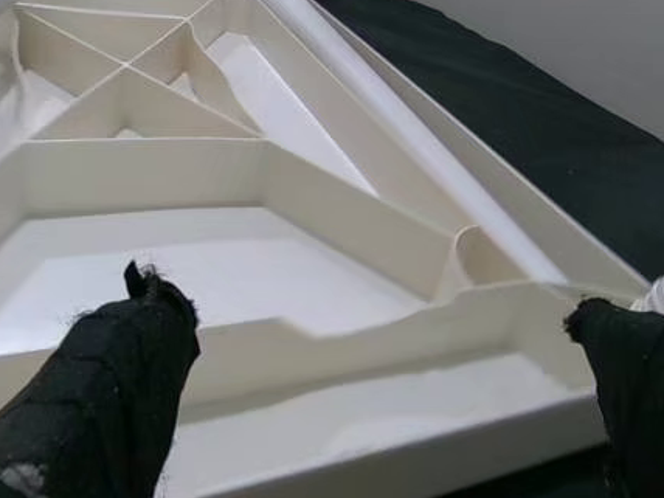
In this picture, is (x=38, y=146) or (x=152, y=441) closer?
(x=152, y=441)

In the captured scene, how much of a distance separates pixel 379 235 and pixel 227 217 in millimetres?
65

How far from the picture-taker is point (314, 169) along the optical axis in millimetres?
269

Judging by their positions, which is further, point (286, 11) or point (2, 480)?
point (286, 11)

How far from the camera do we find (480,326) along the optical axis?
231 millimetres

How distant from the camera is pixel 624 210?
1.191ft

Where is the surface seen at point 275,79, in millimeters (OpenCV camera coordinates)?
(-39, -116, 432)

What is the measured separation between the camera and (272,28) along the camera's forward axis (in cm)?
45.1

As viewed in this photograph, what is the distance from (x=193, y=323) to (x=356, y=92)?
276 millimetres

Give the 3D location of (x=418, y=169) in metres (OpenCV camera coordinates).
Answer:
(0.041, -0.038, 0.302)

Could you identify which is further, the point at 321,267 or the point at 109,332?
the point at 321,267

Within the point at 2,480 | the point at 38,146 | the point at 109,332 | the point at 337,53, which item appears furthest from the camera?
the point at 337,53

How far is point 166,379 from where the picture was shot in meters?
0.091

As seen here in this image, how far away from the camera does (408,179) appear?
0.307 metres

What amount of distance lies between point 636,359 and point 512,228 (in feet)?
0.617

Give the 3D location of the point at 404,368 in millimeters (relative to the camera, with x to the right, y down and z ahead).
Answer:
(25, 41, 221)

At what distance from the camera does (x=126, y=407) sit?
0.250 feet

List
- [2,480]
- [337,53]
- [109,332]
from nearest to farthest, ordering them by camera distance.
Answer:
[2,480] < [109,332] < [337,53]

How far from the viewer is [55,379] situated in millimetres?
72

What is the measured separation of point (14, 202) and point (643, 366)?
0.722ft

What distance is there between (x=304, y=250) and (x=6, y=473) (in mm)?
205

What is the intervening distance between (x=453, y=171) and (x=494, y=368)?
0.354 feet

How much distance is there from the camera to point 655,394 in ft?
0.267
